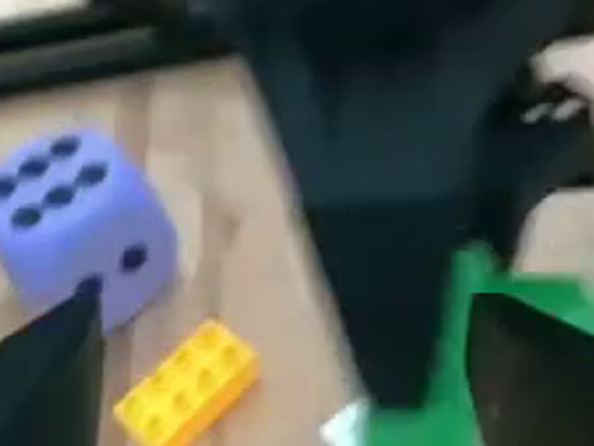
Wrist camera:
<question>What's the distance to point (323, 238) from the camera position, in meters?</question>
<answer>0.151 m</answer>
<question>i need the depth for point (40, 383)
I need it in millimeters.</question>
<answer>77 mm</answer>
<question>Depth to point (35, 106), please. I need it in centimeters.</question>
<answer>58.5 cm</answer>
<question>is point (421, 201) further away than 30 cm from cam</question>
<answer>no</answer>
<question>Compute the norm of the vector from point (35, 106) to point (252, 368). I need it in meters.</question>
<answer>0.283 m</answer>
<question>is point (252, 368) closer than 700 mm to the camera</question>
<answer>yes</answer>
